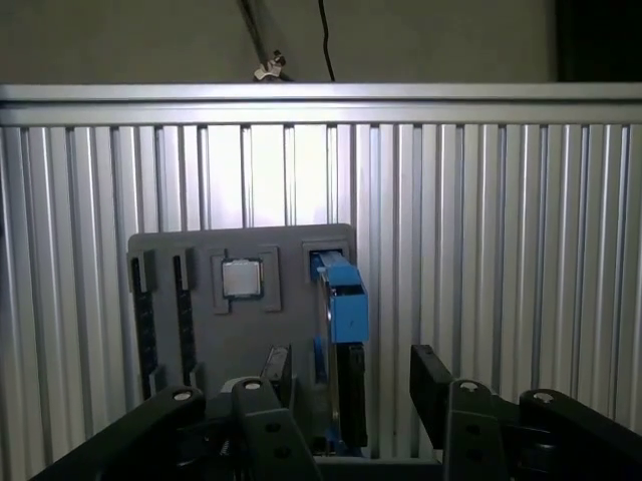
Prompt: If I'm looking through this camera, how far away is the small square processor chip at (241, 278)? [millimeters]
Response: 353 millimeters

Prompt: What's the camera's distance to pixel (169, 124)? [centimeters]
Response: 36.0 centimeters

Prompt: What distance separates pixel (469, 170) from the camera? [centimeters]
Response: 36.9 centimeters

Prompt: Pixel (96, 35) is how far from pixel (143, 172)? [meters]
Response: 0.943 meters

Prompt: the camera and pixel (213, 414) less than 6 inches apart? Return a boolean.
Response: True

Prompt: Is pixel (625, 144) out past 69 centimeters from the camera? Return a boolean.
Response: False

